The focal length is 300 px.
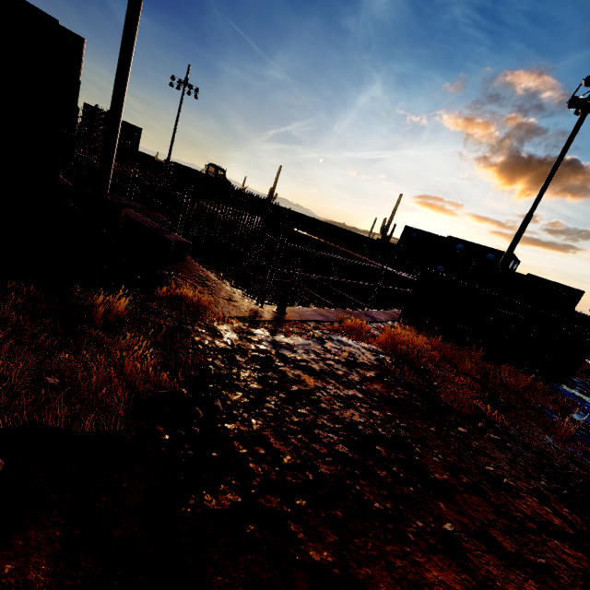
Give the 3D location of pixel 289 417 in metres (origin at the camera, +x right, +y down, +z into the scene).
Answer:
(-0.05, 1.19, 2.88)

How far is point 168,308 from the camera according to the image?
4082mm

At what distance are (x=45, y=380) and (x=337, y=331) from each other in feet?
15.0

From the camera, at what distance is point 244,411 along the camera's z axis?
2736 millimetres

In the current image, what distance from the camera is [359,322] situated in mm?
6773

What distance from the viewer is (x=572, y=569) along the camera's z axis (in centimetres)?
237

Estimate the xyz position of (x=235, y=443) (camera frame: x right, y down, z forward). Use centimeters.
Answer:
(-47, 118, 234)

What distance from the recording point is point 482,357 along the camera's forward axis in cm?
741

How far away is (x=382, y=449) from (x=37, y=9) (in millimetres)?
7937

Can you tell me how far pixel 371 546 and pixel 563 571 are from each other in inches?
68.1

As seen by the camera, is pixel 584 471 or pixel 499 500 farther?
pixel 584 471

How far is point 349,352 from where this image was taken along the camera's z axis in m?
4.92

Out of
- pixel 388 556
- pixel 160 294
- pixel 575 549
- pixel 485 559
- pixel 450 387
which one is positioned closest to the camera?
pixel 388 556

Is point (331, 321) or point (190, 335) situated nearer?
point (190, 335)

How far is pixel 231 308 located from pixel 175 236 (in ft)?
10.6

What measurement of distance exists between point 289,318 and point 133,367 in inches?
128

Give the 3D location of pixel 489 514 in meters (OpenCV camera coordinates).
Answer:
(1.72, 1.94, 2.60)

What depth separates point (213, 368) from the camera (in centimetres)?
305

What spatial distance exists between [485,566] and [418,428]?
1453 millimetres

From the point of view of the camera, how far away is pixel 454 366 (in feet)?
20.9

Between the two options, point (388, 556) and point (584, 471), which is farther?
point (584, 471)

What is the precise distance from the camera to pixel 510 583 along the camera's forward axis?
2039 mm

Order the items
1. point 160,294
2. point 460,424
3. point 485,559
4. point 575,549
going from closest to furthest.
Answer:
point 485,559, point 575,549, point 460,424, point 160,294
